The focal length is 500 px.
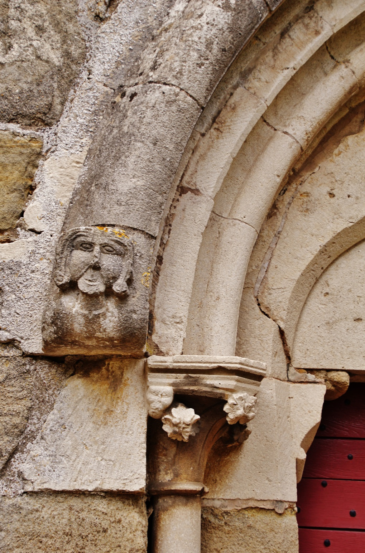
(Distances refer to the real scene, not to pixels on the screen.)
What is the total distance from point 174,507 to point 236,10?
1.65 metres

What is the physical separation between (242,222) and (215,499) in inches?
37.6

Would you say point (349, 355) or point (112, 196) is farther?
point (349, 355)

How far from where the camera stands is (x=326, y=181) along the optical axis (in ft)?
6.80

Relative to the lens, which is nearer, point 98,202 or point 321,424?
point 98,202

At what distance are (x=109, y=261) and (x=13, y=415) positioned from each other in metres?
0.54

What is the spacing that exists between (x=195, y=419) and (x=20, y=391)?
54cm

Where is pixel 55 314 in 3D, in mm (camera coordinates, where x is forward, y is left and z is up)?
(1467, 372, -113)

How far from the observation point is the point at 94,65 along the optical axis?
186 centimetres

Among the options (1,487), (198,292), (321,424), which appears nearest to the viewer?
(1,487)

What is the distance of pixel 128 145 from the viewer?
5.30 feet

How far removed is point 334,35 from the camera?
75.8 inches

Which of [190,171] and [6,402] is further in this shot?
[190,171]

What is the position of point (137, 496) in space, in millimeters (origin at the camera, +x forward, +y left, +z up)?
(1465, 131, -645)

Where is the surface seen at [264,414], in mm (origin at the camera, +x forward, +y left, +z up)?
(1732, -285, -480)

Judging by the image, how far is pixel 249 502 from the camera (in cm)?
165

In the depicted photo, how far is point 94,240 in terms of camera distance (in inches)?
58.1

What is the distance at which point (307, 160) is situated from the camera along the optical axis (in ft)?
6.83

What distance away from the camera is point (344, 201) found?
2.03 metres

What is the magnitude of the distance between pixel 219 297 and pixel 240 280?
0.10 metres

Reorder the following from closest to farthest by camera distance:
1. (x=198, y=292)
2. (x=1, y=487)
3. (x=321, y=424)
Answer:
1. (x=1, y=487)
2. (x=198, y=292)
3. (x=321, y=424)

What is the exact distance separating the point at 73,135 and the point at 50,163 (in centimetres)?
13

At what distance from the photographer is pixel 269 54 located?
188cm
